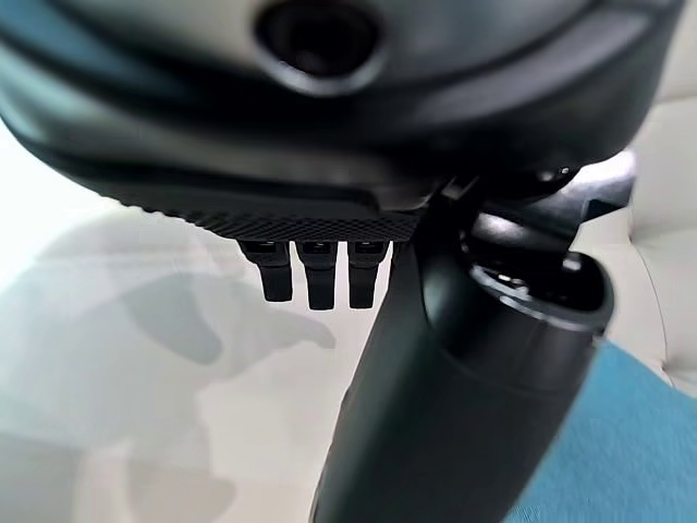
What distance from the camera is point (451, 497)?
7.0cm

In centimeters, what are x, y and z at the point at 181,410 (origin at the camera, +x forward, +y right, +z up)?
(18.7, -10.4, -7.7)

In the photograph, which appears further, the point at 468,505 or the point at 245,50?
the point at 468,505

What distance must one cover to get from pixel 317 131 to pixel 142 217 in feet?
0.571

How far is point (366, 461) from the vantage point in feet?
0.252

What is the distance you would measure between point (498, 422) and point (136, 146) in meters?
0.080

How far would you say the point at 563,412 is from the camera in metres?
0.064

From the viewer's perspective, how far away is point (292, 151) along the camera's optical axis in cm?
5.1

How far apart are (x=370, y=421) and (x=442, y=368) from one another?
0.026 meters

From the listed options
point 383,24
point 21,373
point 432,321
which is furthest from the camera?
point 21,373

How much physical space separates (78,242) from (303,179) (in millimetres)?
178

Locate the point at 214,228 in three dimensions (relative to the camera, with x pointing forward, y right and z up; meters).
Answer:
(0.079, -0.036, 0.011)

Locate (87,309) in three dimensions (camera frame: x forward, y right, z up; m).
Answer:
(0.171, -0.144, -0.018)

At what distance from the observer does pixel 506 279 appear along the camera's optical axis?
2.37 inches

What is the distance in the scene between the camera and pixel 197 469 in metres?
0.190

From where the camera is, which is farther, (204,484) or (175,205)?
(204,484)

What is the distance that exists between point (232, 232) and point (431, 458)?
0.069m

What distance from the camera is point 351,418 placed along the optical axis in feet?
0.284

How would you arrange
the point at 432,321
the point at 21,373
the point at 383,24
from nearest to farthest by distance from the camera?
the point at 383,24, the point at 432,321, the point at 21,373

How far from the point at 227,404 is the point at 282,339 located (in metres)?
0.050

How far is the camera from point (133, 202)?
6.3 centimetres

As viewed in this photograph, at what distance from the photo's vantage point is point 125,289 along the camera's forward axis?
0.580 feet

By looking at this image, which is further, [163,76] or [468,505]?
[468,505]
